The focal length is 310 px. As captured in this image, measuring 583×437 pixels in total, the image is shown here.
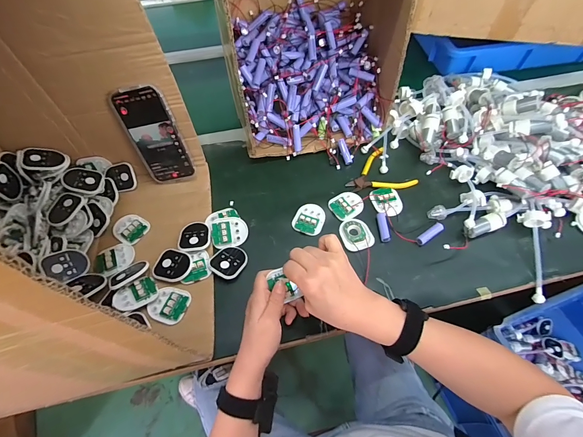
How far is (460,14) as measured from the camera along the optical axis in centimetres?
61.8

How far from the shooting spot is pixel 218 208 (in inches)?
21.29

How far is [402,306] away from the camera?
1.168 feet

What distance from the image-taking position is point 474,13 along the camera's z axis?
61.2 cm

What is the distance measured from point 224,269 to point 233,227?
0.240 ft

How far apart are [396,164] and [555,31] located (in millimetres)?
432

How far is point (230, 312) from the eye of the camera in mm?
443

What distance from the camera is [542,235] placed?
493 millimetres

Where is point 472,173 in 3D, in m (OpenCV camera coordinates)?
(0.323, -0.080, 0.548)

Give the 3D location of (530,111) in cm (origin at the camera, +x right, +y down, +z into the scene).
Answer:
(42.1, -18.9, 54.0)

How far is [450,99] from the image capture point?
602mm

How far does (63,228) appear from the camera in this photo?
488 mm

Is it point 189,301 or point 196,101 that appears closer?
point 189,301

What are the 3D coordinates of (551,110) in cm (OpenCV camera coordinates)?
(47.2, -19.7, 55.7)

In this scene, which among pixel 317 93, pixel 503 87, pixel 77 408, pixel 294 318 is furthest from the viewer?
pixel 77 408

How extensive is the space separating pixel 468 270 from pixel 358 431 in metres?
0.304

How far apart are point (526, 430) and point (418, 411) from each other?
0.269m

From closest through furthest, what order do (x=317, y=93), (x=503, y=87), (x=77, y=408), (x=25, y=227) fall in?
(x=25, y=227), (x=317, y=93), (x=503, y=87), (x=77, y=408)

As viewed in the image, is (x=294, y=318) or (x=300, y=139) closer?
(x=294, y=318)

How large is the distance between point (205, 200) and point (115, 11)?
0.285 m

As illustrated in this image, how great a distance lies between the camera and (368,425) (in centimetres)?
49.7

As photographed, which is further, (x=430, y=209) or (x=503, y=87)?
(x=503, y=87)

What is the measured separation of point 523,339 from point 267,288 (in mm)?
803
